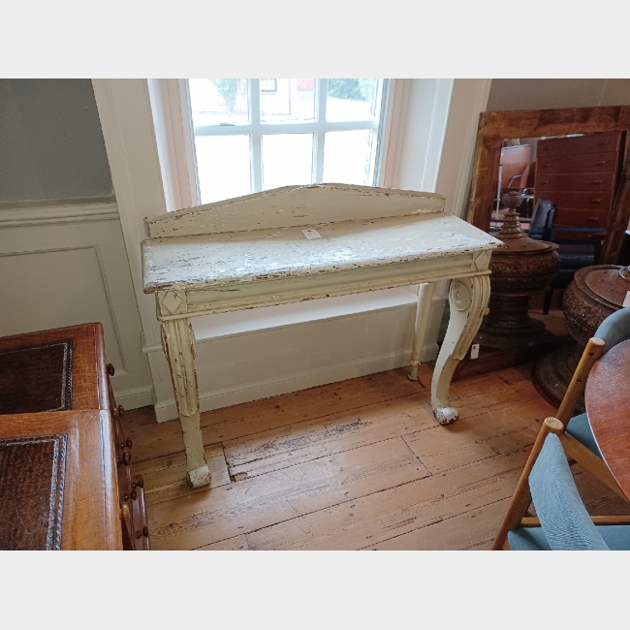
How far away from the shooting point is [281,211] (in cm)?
164

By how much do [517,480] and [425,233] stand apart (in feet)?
3.52

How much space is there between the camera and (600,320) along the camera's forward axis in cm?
180

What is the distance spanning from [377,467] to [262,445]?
509 millimetres

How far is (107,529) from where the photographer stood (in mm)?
723

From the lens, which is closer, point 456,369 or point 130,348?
point 130,348

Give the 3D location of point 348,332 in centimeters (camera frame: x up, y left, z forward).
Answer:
(-9, -17, 216)

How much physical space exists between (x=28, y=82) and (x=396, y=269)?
4.46 feet

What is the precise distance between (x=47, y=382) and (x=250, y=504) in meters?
0.88

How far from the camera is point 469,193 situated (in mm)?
2023

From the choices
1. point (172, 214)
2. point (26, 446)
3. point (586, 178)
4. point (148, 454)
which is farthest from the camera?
point (586, 178)

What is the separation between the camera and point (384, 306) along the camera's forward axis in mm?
2166

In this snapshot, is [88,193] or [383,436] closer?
[88,193]

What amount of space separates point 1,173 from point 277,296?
3.47ft

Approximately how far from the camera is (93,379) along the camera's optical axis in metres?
1.11

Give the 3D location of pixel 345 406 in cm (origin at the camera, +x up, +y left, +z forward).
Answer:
(-46, -15, 211)

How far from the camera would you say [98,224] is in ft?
5.32

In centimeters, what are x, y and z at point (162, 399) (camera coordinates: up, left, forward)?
(-39, 70, 194)

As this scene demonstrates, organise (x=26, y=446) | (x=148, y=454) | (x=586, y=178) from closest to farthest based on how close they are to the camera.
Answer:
(x=26, y=446) < (x=148, y=454) < (x=586, y=178)

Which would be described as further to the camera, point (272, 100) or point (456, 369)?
point (456, 369)

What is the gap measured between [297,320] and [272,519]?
871 millimetres

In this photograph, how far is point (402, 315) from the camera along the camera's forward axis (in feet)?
7.32

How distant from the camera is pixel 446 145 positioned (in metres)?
1.87
